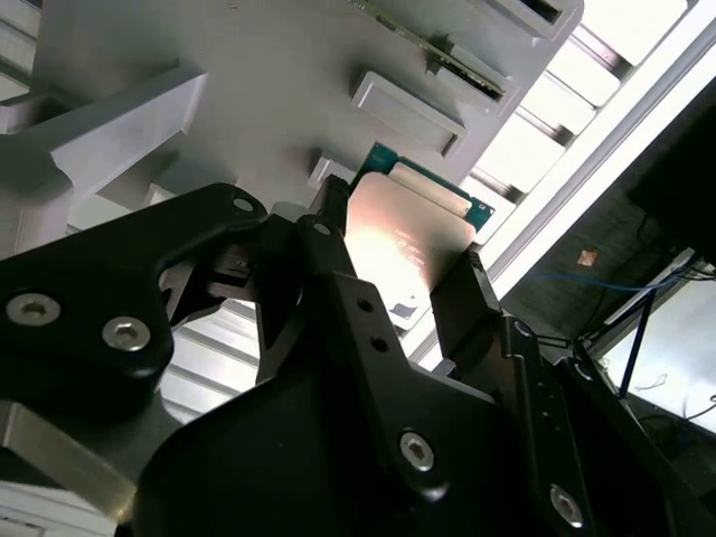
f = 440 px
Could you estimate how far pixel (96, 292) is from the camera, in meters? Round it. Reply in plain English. I'd estimate 0.07 metres.
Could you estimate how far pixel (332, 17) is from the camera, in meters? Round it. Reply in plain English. I'd estimate 0.20 metres.
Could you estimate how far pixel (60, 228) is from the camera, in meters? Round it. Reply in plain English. I'd estimate 0.12 metres.
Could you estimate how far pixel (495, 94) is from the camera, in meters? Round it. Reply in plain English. I'd estimate 0.20 metres.
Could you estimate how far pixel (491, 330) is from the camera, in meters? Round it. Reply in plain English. I'd estimate 0.12 metres.
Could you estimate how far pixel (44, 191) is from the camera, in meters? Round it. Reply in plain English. I'd estimate 0.10 metres.
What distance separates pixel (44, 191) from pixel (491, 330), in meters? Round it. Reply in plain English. 0.12 metres
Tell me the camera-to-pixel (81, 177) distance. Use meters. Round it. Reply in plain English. It's about 0.14 metres away.
